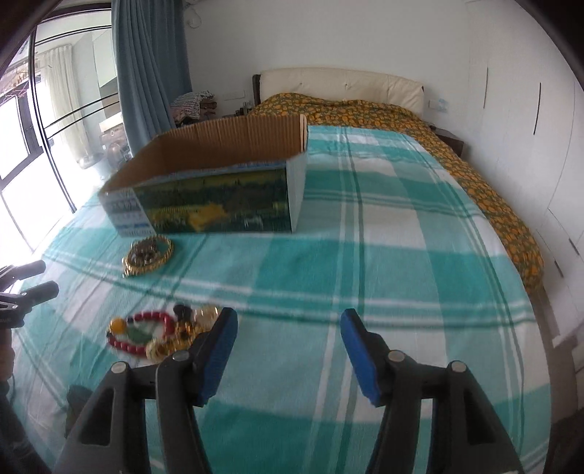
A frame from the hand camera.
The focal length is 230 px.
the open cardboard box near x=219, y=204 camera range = 8.9 in
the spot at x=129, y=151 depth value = 57.5 in
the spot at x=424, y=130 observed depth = 58.8 in
